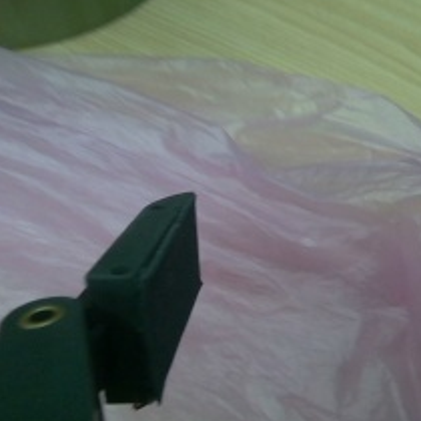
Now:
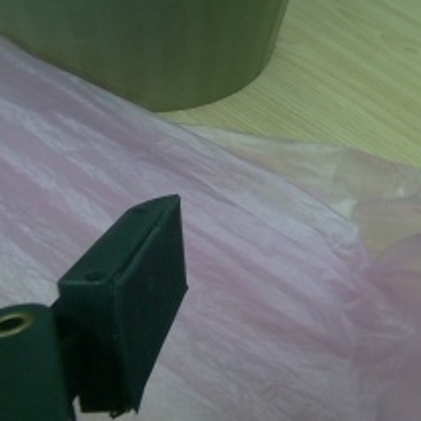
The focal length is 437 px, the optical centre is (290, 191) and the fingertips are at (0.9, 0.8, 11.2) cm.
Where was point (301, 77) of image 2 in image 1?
out of view
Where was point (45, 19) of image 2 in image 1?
out of view
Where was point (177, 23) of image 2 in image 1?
out of view
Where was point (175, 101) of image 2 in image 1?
[41, 33]
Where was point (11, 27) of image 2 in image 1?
out of view
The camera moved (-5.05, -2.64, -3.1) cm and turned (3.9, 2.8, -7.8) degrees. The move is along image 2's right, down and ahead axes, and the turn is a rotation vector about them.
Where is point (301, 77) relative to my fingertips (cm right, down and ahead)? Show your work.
In image 1: out of view, so can't triangulate
Depth ≈ 26.5 cm
Right of the camera = (x − centre x) × depth ÷ focal length = (301 − 290) × 26.5 ÷ 437 = 0.7 cm
Down from the camera = (y − centre y) × depth ÷ focal length = (77 − 191) × 26.5 ÷ 437 = -6.9 cm
From the fingertips = (right, down, depth) − fingertips = (0.7, -6.9, 26.5) − (0.9, 0.8, 11.2) = (-0.2, -7.7, 15.3) cm
Between the fingers? no
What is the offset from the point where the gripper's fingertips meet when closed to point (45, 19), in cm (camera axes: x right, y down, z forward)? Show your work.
In image 1: out of view, so can't triangulate
Depth ≈ 17.8 cm
Right of the camera ≈ -10.1 cm
Down from the camera ≈ -7.1 cm
From the fingertips = (right, down, depth) − fingertips = (-10.1, -7.1, 17.8) − (0.9, 0.8, 11.2) = (-11.0, -7.9, 6.6) cm
Between the fingers? no
